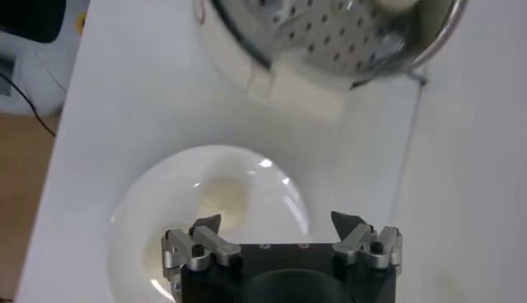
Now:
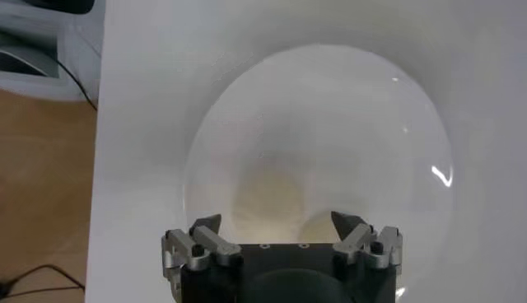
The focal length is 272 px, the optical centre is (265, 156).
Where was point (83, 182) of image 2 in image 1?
[17, 191]
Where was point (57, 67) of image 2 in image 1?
[9, 86]
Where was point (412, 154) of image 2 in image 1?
[280, 223]
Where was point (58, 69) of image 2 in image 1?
[10, 88]
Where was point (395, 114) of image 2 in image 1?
[270, 195]
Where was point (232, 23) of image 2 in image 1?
[159, 121]
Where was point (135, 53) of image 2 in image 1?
[82, 135]
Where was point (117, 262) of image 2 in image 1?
[40, 288]
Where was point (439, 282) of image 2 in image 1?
out of view
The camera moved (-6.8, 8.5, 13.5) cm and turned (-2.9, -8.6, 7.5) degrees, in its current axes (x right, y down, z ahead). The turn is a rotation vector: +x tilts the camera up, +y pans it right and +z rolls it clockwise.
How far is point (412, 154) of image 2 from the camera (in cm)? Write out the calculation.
Match in image 1: (280, 223)
Lens distortion: small
Corrected for the turn = (280, 223) rotated by (2.9, 8.6, -7.5) degrees = (329, 205)
Disparity in x = 329 - 412 = -83 px
Pixels from centre = 329 - 265 = 64 px
Depth = (focal length × move right - pixels from centre × move ahead) / disparity = (272 × (-6.8) - 64 × 13.5) / (-83) = (-1849.6 - 864) / (-83) = -2713.6 / (-83) = 32.7 cm
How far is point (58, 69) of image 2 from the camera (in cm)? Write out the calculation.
Match in image 1: (10, 88)
Lens distortion: small
Corrected for the turn = (10, 88) rotated by (2.9, 8.6, -7.5) degrees = (69, 110)
Disparity in y = 110 - 69 = 41 px
Pixels from centre = 110 - 156 = -46 px
Depth = (focal length × move down - pixels from centre × move ahead) / disparity = (272 × 8.5 - (-46) × 13.5) / 41 = (2312 - (-621)) / 41 = 2933 / 41 = 71.5 cm
